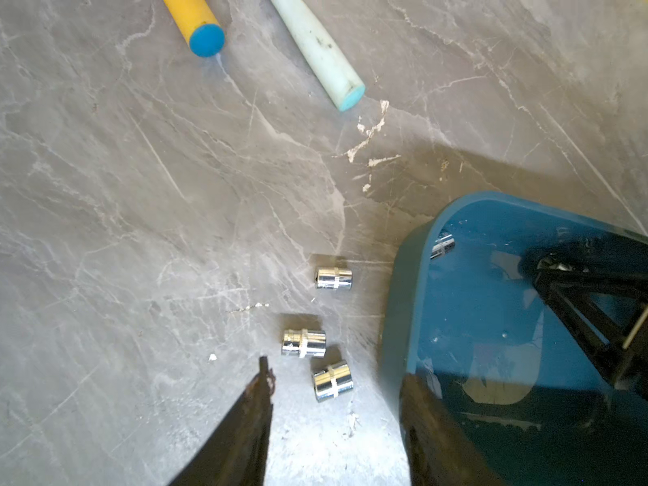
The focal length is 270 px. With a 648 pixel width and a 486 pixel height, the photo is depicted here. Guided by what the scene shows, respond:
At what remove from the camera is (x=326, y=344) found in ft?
0.653

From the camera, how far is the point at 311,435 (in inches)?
7.61

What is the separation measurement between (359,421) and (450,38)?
1.020 ft

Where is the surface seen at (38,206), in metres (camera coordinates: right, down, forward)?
(-0.174, -0.021, 0.171)

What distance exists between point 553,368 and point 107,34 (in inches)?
16.42

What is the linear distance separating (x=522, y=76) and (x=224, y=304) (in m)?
0.325

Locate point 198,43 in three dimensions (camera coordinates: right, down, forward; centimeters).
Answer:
(-8.4, -12.5, 18.1)

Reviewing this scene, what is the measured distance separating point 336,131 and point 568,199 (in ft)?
0.749

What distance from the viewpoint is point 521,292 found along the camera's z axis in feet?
0.750

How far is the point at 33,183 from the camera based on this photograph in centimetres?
17.1

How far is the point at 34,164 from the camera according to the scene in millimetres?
171

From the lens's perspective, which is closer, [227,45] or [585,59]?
[227,45]

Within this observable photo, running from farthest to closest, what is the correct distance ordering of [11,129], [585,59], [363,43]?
[585,59]
[363,43]
[11,129]

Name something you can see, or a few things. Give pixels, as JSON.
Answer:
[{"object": "storage box", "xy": [395, 315]}]

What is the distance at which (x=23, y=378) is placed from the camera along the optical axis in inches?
6.47

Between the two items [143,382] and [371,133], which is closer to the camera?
[143,382]

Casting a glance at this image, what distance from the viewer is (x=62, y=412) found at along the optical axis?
167mm

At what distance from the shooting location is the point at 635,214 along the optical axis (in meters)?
0.262
